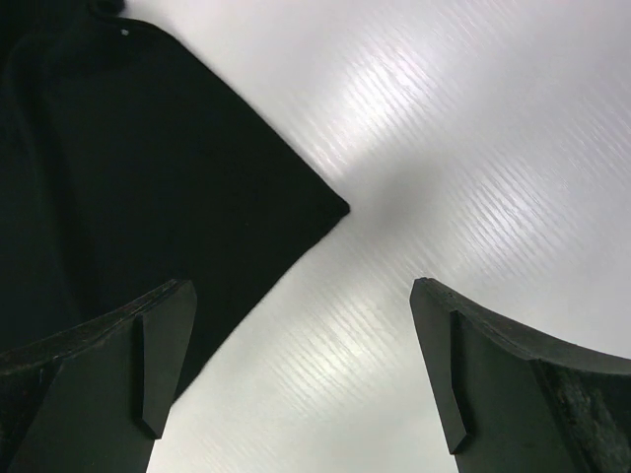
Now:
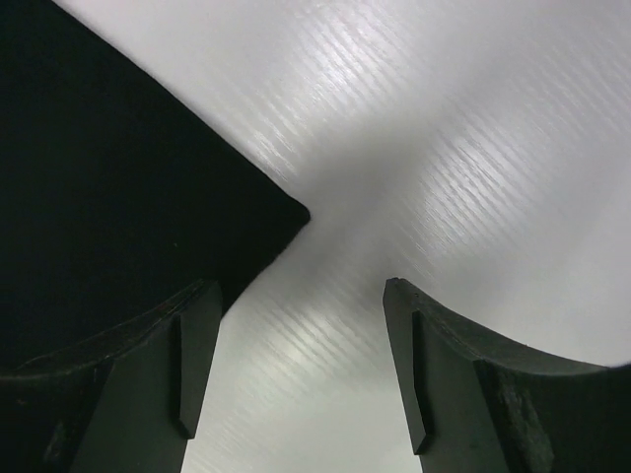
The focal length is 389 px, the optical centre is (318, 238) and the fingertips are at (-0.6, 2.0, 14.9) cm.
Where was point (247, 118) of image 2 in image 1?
[310, 134]
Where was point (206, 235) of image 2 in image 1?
[270, 217]
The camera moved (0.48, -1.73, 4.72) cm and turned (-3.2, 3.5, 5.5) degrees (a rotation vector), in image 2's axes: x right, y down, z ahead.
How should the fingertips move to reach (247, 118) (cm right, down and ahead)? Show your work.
In image 1: (310, 134)
Lens distortion: small
Corrected for the turn = (310, 134) rotated by (3.2, -3.5, -5.5) degrees = (275, 112)
Shift in x = 275 - 247 = 28 px
Pixels from centre = 275 - 318 = -43 px
Depth = (focal length · move right - pixels from centre · move ahead) / shift = (389 · 0.48 - (-43) · 4.72) / 28 = (186.72 - (-202.96)) / 28 = 389.68 / 28 = 13.9 cm
Right of the camera = (x - centre x) · depth / focal length = (247 - 318) · 13.9 / 389 = -2.5 cm
Down from the camera = (y - centre y) · depth / focal length = (118 - 238) · 13.9 / 389 = -4.3 cm
Offset = (right, down, depth) - fingertips = (-2.5, -4.3, 13.9) - (-0.6, 2.0, 14.9) = (-1.9, -6.3, -1.0) cm
Between the fingers? no
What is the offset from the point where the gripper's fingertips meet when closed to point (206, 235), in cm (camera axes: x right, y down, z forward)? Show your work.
In image 1: (270, 217)
Lens distortion: small
Corrected for the turn = (270, 217) rotated by (3.2, -3.5, -5.5) degrees = (243, 201)
Shift in x = 243 - 206 = 37 px
Pixels from centre = 243 - 318 = -75 px
Depth = (focal length · move right - pixels from centre · move ahead) / shift = (389 · 0.48 - (-75) · 4.72) / 37 = (186.72 - (-354)) / 37 = 540.72 / 37 = 14.6 cm
Right of the camera = (x - centre x) · depth / focal length = (206 - 318) · 14.6 / 389 = -4.2 cm
Down from the camera = (y - centre y) · depth / focal length = (235 - 238) · 14.6 / 389 = -0.1 cm
Offset = (right, down, depth) - fingertips = (-4.2, -0.1, 14.6) - (-0.6, 2.0, 14.9) = (-3.6, -2.1, -0.3) cm
Between the fingers? maybe
